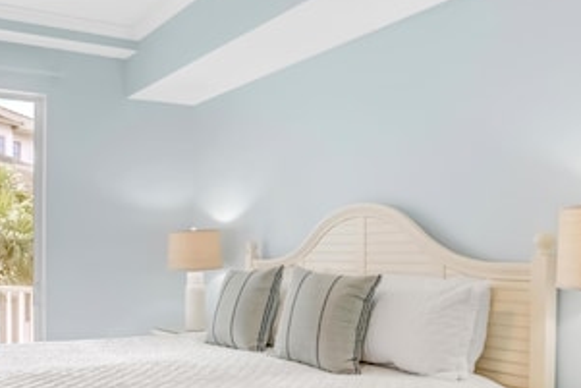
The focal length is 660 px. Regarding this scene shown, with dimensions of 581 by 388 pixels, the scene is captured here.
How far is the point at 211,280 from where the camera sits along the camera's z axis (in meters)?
4.66

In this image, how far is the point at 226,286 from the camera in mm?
3467

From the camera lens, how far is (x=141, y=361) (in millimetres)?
2696

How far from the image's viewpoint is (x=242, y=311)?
3251 mm

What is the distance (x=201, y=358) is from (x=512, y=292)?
1.29 metres

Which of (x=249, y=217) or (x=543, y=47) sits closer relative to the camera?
(x=543, y=47)

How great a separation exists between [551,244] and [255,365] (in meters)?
1.20

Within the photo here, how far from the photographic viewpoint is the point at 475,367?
9.41ft

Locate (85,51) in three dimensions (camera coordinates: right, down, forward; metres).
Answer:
(-1.38, -0.97, 4.39)

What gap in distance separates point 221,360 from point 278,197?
1.47m

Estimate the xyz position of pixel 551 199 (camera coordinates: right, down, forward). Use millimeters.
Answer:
(959, 35, 2749)

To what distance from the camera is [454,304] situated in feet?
8.99

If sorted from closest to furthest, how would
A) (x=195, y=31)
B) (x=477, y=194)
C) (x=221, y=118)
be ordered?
1. (x=477, y=194)
2. (x=195, y=31)
3. (x=221, y=118)

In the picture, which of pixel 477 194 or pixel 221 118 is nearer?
pixel 477 194

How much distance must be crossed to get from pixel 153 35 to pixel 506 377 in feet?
9.46

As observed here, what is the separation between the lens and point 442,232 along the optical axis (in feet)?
10.3

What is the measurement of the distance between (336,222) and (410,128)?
0.61 m

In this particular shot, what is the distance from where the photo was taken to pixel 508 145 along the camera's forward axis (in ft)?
9.55

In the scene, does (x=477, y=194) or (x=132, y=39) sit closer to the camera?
(x=477, y=194)

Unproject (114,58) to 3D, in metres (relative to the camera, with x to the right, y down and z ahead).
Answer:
(-1.23, -0.94, 4.57)

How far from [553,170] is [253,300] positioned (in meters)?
1.39

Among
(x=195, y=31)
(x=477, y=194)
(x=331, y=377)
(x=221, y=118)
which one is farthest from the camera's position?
(x=221, y=118)

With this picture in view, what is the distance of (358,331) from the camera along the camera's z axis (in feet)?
8.97
